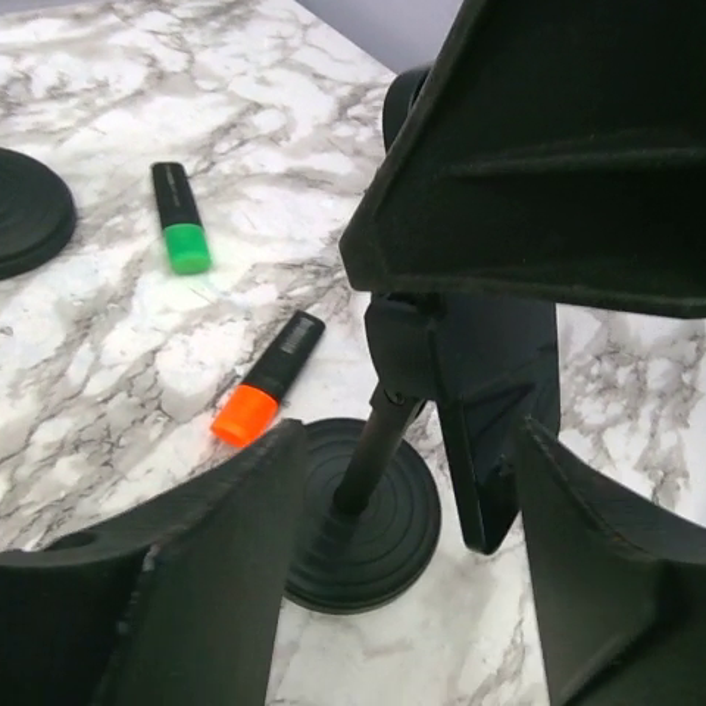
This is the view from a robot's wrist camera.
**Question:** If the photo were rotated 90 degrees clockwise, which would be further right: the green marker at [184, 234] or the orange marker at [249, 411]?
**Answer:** The green marker.

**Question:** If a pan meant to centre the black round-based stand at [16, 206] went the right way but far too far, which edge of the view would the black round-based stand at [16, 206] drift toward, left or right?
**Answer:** Right.

